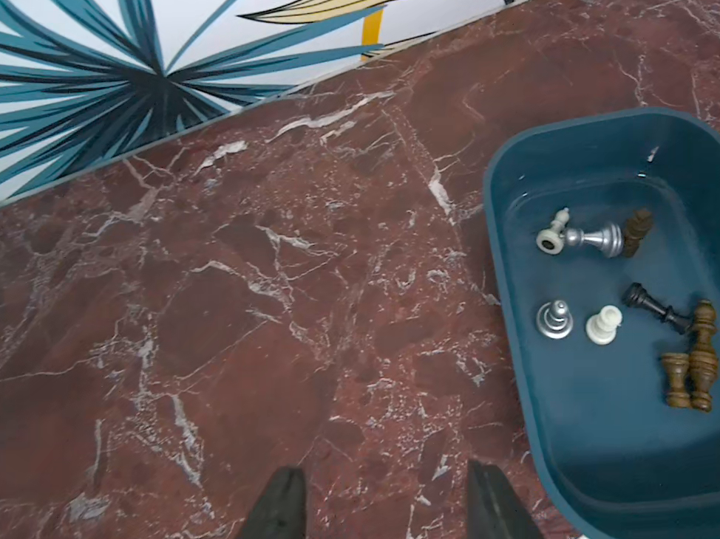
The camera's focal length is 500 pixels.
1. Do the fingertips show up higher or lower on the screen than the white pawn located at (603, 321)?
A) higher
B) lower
B
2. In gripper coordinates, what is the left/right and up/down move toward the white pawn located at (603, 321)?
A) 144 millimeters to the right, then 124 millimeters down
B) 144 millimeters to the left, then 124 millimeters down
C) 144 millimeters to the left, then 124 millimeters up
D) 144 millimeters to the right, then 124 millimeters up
A
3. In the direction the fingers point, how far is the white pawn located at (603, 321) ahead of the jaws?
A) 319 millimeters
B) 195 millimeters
B
